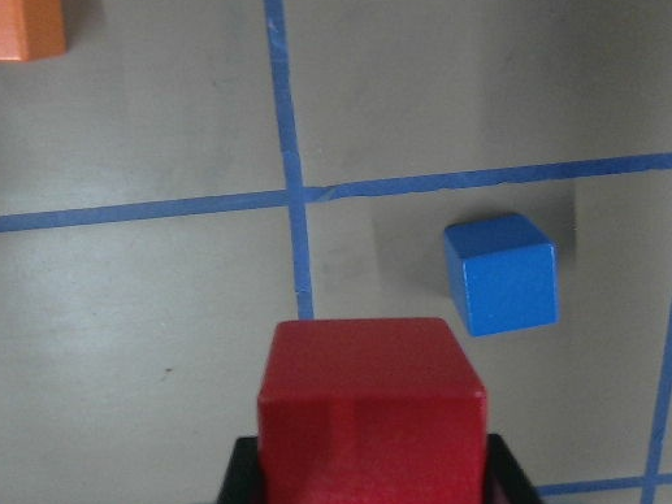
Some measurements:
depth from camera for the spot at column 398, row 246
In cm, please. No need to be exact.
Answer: 36
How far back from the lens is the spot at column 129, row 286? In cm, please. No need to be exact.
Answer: 36
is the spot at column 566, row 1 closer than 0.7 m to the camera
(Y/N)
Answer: Y.
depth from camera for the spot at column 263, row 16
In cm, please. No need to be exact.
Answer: 31
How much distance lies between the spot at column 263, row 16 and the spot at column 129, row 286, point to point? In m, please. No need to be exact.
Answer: 0.18
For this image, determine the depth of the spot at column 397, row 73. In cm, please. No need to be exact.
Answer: 33
